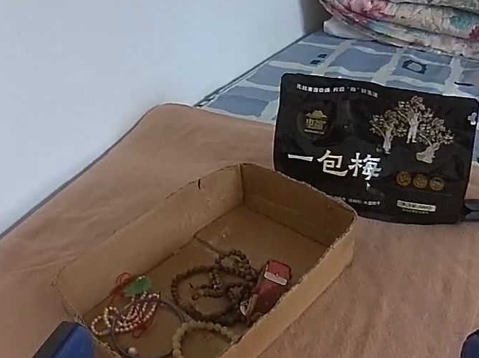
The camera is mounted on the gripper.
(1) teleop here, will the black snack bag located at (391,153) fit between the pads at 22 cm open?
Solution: yes
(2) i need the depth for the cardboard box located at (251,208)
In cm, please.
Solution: 52.6 cm
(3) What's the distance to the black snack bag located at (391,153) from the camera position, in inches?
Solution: 19.6 in
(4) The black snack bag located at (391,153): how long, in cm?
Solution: 22.9 cm
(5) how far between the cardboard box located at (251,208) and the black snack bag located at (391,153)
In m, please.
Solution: 0.176 m
